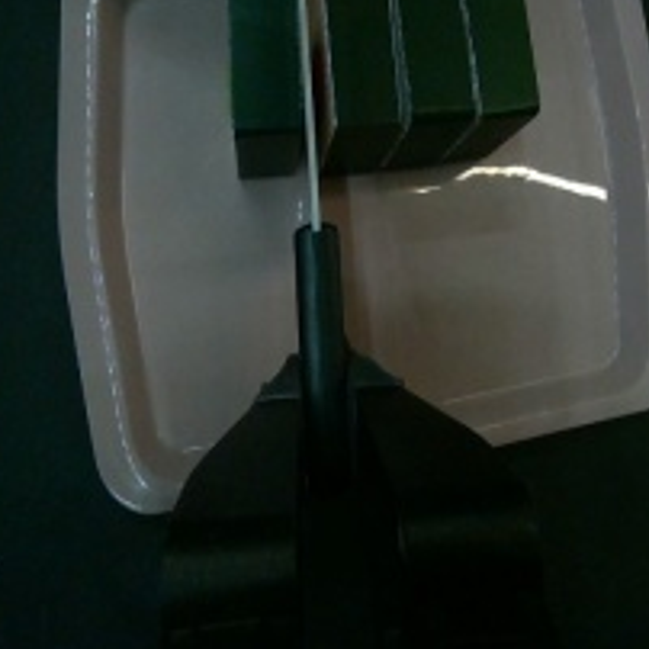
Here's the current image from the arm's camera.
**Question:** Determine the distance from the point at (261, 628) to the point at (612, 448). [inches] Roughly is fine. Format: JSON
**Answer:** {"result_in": 6}

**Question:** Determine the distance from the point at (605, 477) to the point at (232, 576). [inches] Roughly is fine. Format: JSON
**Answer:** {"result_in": 6}

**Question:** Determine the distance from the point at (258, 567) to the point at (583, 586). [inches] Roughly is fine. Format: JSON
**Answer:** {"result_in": 6}

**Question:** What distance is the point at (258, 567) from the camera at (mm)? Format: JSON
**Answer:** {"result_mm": 72}

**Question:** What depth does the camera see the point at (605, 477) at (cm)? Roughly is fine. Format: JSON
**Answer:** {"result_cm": 18}

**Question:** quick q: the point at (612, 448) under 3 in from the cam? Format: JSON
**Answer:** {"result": false}

